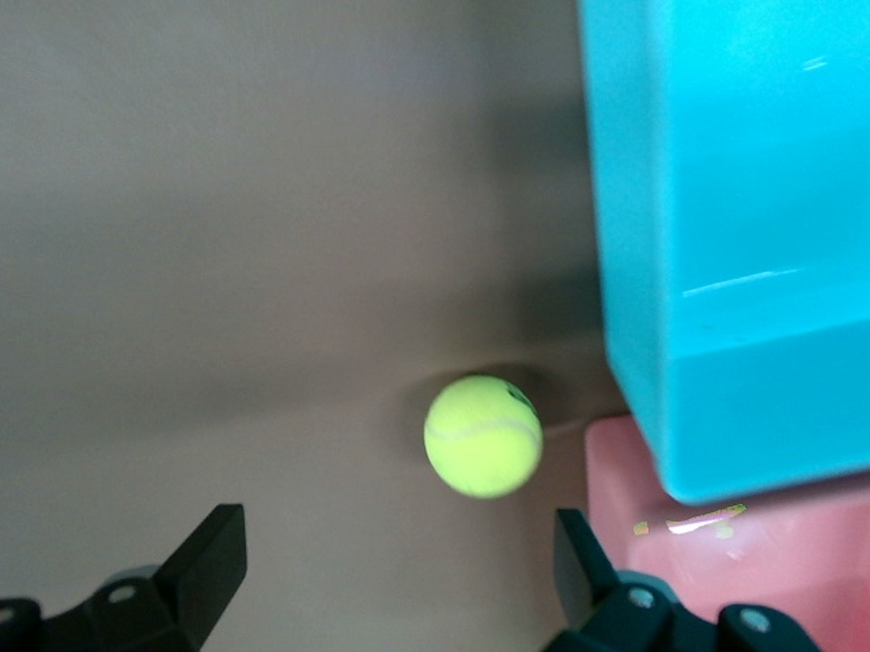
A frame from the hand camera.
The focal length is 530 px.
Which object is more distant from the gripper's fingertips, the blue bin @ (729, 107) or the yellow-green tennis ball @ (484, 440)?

the blue bin

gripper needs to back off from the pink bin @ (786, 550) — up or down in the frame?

up

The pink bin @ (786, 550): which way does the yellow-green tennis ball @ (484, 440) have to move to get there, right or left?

right

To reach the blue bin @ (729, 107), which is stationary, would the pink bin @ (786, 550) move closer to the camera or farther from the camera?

closer

